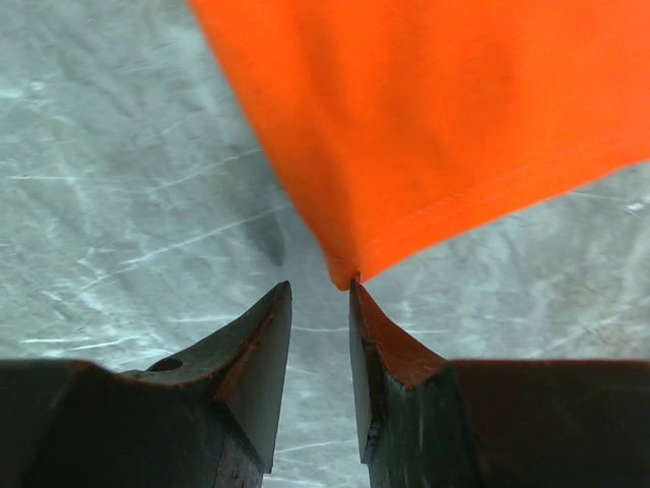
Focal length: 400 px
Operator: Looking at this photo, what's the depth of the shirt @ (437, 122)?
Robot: Roughly 12.4 centimeters.
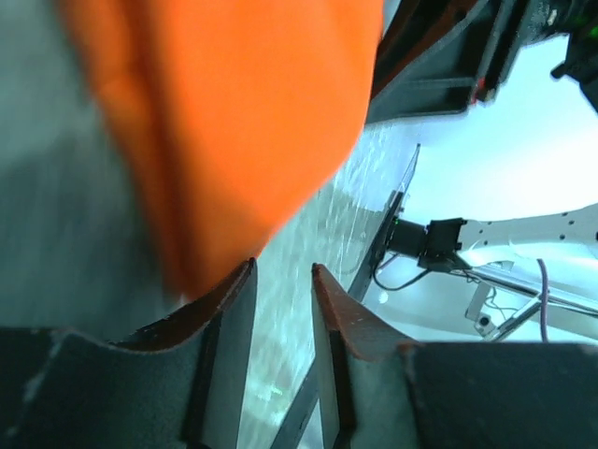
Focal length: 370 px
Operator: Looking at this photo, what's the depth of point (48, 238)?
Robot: Roughly 8.4 centimeters.
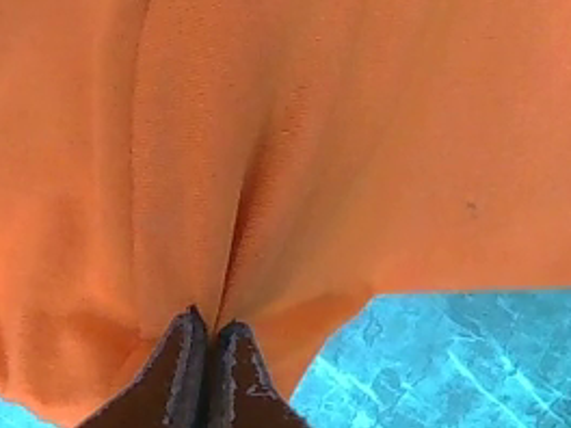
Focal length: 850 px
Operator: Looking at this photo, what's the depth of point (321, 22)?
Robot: Roughly 15.0 centimeters.
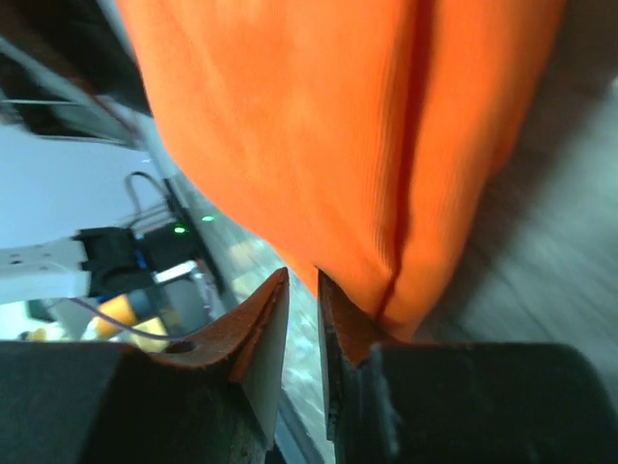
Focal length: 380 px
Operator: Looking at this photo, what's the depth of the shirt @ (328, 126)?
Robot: Roughly 9.1 centimeters.
